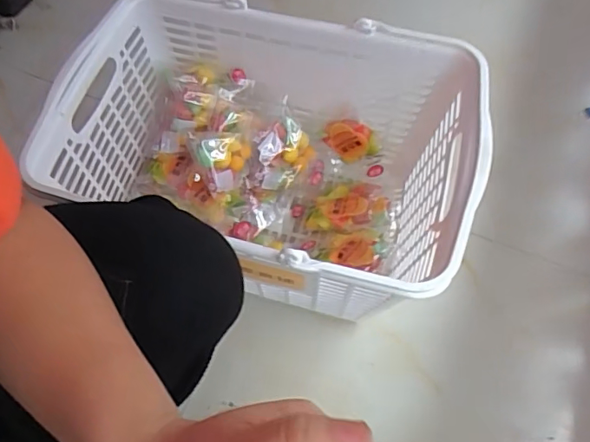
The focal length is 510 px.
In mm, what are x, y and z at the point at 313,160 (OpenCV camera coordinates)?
(25, -82, 698)

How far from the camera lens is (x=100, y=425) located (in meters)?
0.210

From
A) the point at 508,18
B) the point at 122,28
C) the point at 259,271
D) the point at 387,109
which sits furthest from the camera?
the point at 508,18

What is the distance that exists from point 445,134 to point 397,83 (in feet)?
0.289

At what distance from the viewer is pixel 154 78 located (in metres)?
0.678

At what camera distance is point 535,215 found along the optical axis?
853 mm

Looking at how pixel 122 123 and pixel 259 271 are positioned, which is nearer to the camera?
pixel 259 271

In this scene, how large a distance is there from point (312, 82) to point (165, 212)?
35.8 centimetres

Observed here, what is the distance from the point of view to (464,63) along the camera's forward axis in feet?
1.864

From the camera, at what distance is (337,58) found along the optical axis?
617 mm

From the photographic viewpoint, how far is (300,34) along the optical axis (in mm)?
602

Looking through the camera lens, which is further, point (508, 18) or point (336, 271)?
point (508, 18)

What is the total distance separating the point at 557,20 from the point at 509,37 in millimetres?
191

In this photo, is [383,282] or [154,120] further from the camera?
[154,120]

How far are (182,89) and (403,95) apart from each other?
27.7 cm

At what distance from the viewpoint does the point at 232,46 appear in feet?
2.114

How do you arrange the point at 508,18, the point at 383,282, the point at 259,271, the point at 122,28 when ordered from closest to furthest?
the point at 383,282, the point at 259,271, the point at 122,28, the point at 508,18

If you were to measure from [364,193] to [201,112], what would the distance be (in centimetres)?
24.2

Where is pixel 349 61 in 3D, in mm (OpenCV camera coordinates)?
(64, -191, 618)

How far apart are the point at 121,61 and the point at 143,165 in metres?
0.139

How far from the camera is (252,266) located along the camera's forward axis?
1.706ft

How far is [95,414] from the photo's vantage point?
0.214 meters

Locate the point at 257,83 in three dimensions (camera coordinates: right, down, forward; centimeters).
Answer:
(-5.1, -18.4, 68.2)
